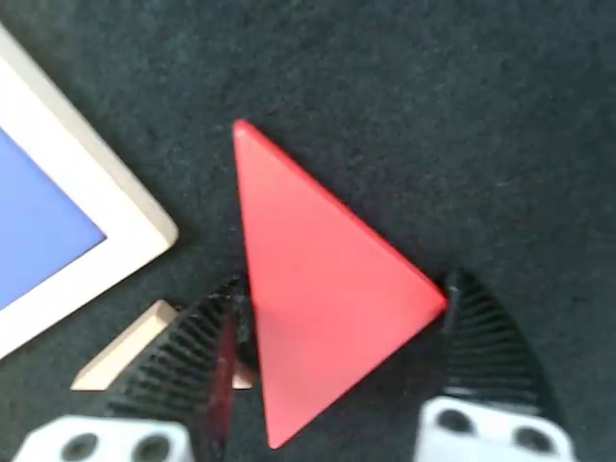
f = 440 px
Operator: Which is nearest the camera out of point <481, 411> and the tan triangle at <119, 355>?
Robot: point <481, 411>
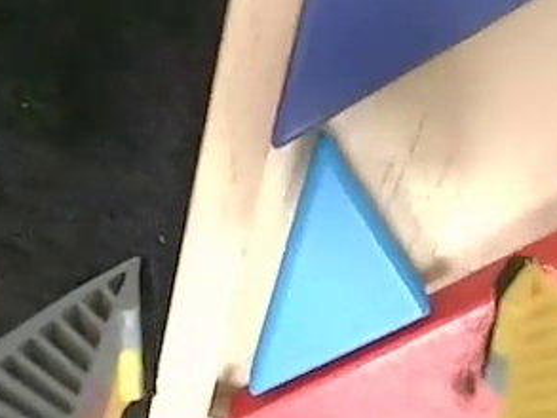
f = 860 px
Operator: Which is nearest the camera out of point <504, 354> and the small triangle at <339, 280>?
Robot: point <504, 354>
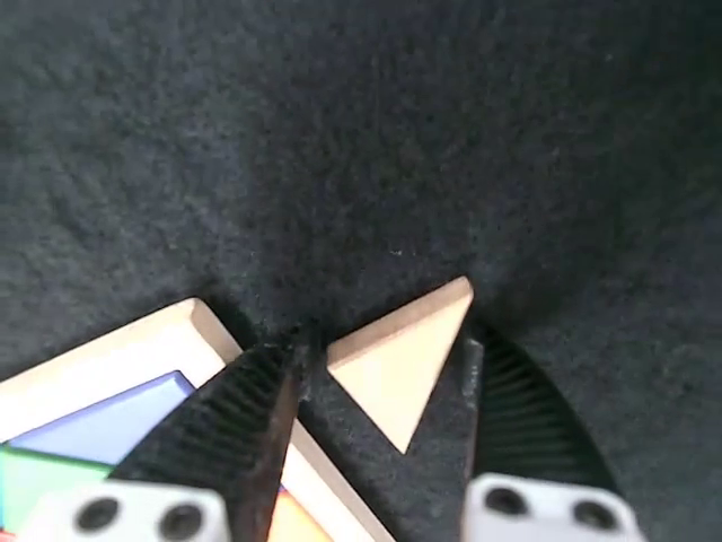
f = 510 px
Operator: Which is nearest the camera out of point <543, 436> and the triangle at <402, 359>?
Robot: point <543, 436>
